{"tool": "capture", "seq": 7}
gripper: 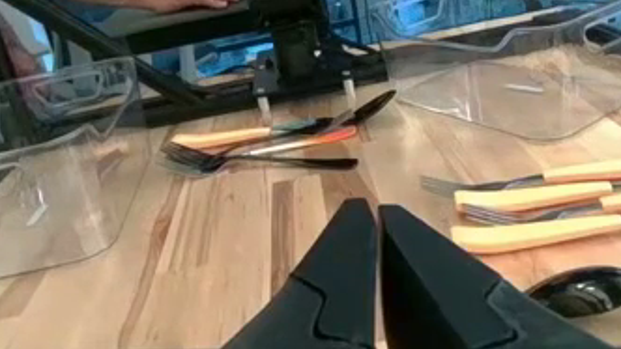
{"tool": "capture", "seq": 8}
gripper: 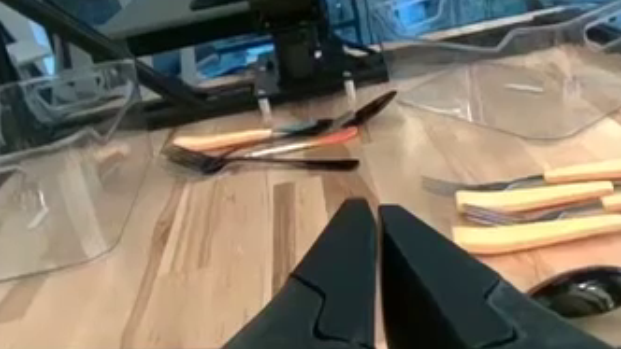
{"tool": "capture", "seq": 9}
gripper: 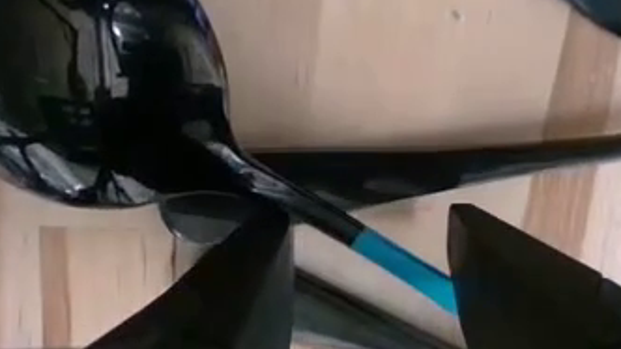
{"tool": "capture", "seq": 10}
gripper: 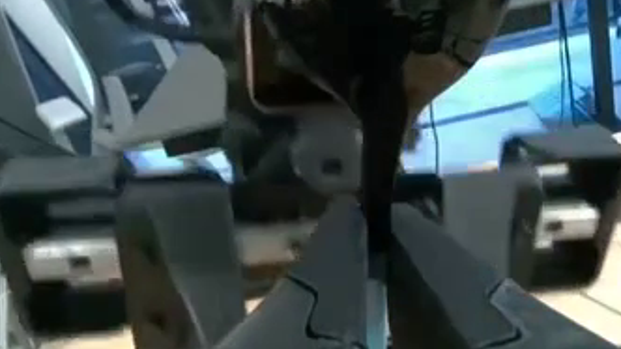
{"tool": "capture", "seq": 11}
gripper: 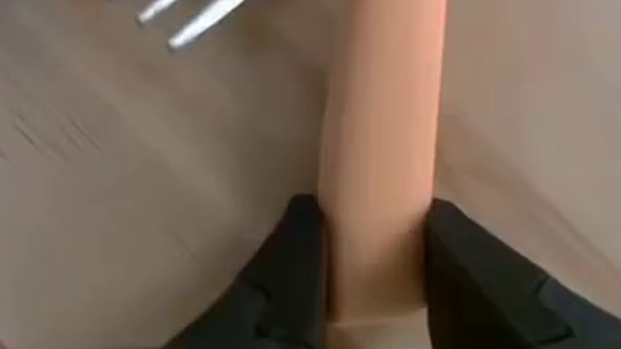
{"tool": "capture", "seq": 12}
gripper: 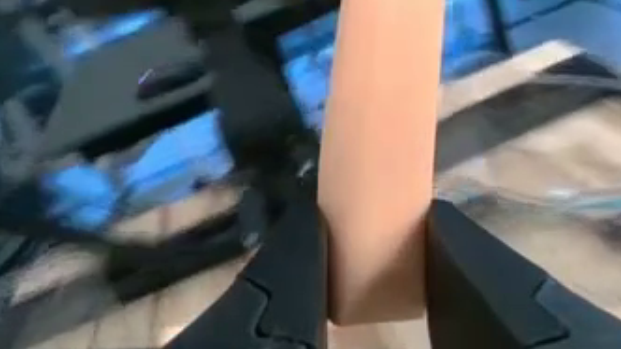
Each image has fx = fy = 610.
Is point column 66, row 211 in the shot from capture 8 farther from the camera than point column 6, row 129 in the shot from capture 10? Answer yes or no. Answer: no
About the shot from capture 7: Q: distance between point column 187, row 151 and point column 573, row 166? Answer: 37.6 cm
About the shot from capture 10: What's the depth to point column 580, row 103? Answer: 273.7 cm
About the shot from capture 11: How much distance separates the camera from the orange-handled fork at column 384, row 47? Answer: 9.1 cm
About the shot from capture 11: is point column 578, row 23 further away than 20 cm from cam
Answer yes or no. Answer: no
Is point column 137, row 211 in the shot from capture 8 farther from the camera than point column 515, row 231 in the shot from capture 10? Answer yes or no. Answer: yes
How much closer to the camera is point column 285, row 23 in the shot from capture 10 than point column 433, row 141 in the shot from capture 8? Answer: 47.1 cm
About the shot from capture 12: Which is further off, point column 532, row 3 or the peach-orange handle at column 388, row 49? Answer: point column 532, row 3
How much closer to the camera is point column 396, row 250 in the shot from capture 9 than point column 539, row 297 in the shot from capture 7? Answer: 23.1 cm
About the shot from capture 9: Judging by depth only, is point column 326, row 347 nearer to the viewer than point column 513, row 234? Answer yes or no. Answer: no
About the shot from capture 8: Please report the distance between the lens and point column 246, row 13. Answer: 111.0 cm
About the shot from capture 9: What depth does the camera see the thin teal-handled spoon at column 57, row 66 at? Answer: 7.9 cm
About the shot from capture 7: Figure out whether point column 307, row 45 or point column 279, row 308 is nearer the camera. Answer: point column 279, row 308
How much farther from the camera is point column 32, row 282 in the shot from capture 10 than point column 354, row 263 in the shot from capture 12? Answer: 7.9 cm
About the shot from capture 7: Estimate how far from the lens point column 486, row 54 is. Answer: 52.5 cm
